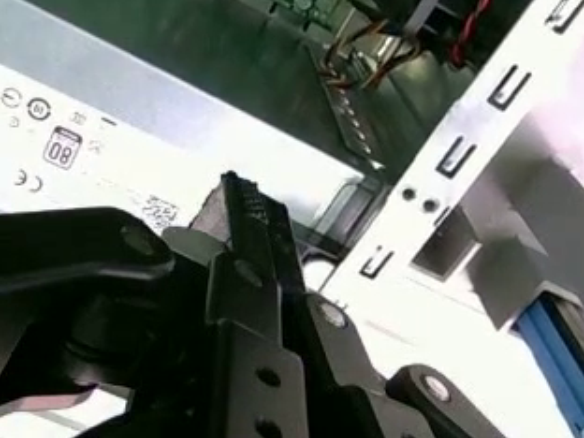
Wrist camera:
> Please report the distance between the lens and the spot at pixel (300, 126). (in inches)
9 inches.
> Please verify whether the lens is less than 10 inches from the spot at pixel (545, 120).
No.
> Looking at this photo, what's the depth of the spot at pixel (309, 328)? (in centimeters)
12 centimeters.
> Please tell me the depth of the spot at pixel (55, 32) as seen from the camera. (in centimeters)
19 centimeters.
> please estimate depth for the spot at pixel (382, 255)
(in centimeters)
22 centimeters.
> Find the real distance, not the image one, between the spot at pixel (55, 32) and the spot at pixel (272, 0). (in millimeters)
162 millimeters.
